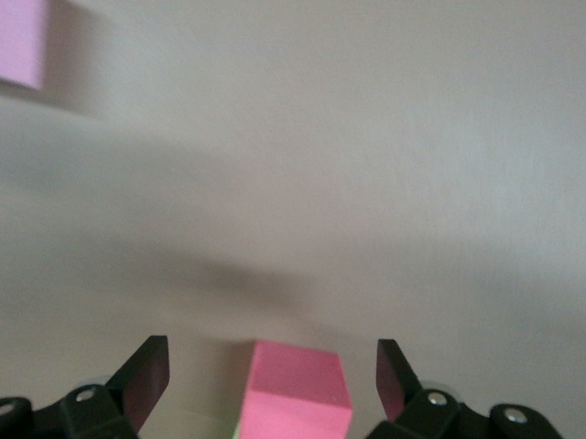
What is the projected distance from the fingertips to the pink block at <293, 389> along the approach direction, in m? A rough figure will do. 0.03 m.
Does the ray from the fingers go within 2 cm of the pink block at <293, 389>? No
